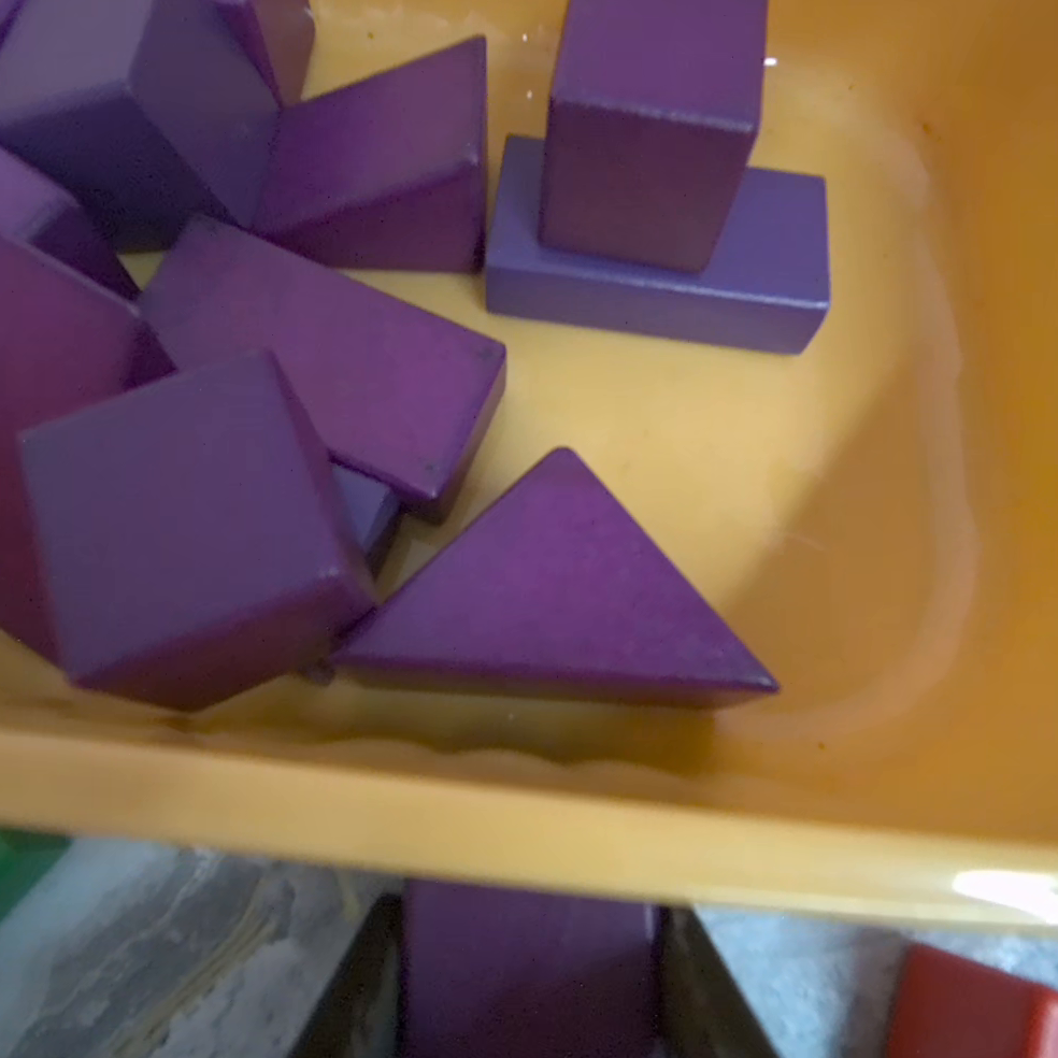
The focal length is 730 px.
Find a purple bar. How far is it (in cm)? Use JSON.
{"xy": [528, 974], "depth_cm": 7.9}
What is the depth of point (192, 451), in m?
0.080
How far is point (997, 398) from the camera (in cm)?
12.9
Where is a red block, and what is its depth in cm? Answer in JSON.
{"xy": [972, 1019], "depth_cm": 9.1}
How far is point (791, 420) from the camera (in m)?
0.133
